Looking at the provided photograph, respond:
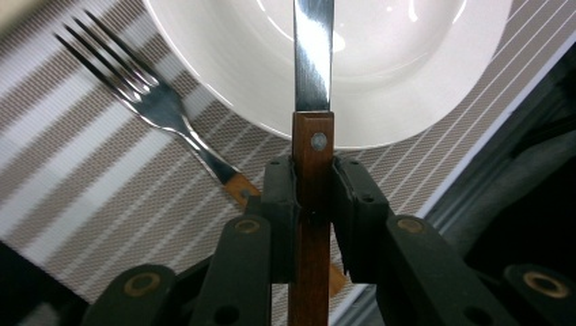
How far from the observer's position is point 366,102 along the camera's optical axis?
16.3cm

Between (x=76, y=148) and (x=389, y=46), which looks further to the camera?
(x=389, y=46)

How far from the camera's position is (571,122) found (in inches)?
37.39

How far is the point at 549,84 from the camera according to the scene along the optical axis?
40.01 inches

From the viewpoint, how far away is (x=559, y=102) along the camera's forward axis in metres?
1.033

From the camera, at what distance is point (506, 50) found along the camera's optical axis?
8.75 inches

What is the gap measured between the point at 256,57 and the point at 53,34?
0.099 meters

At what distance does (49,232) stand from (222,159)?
0.096m

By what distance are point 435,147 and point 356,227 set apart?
16.9cm

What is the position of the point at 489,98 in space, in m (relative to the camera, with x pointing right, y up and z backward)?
(0.155, 0.050, -0.223)

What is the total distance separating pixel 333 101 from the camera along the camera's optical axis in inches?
6.25

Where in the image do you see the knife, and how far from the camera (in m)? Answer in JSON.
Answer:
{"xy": [313, 82], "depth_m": 0.092}

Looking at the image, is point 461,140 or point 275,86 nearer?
point 275,86

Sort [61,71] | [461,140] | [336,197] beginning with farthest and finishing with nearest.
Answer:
1. [461,140]
2. [61,71]
3. [336,197]

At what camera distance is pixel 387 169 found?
204mm

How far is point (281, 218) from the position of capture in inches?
2.86

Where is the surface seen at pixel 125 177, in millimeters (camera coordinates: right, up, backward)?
(-87, -7, -159)

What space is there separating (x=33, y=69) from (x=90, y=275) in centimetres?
10.9
